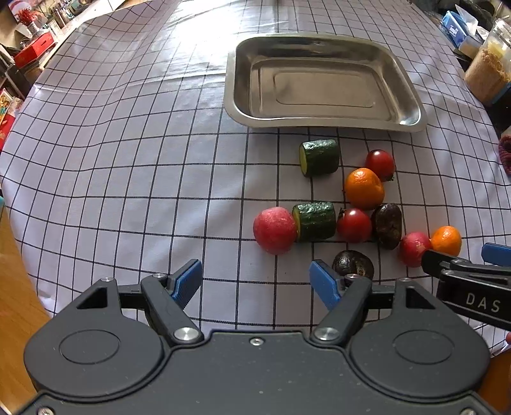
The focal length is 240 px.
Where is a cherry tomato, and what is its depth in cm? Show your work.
Pixel: (354, 225)
Opposite edges: (354, 207), (354, 243)
Span in the image = 243 - 207 = 36 px
True span ≈ 3.3 cm
Distance = focal length × true span / span in the image = 240 × 3.3 / 36 = 22.0 cm
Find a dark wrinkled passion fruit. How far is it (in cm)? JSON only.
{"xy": [352, 263], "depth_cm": 19.4}
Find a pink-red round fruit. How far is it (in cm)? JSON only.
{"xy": [275, 229], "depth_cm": 19.6}
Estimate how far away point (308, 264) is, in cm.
22.2
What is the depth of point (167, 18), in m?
0.39
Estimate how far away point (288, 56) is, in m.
0.30
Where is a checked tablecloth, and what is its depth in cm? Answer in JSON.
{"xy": [128, 159], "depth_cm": 26.9}
